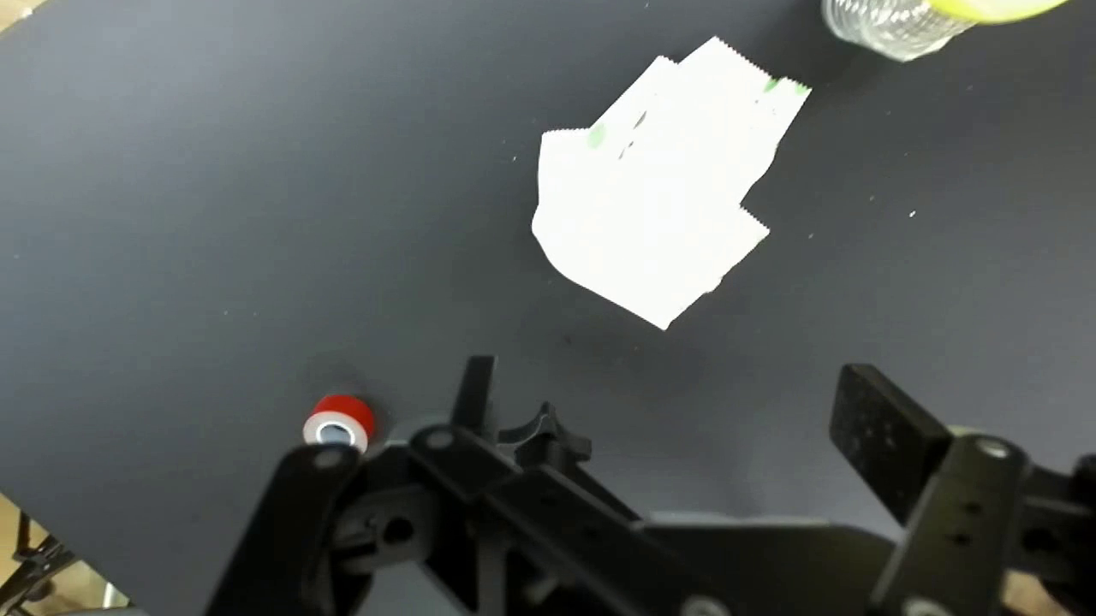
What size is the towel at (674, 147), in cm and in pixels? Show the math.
True size ≈ 18.6 cm
Edge pixels: (595, 293), (729, 48)
Size in pixels = √((729 − 595)² + (293 − 48)²) = 279 px
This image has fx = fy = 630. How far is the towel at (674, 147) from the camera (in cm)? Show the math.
Depth = focal length × true size / size in pixels = 630 × 18.6 / 279 = 42.0 cm
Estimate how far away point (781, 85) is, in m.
0.40
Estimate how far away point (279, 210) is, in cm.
45.0
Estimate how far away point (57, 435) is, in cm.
55.2
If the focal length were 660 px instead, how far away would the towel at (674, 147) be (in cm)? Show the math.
Depth = focal length × true size / size in pixels = 660 × 18.6 / 279 = 44.0 cm
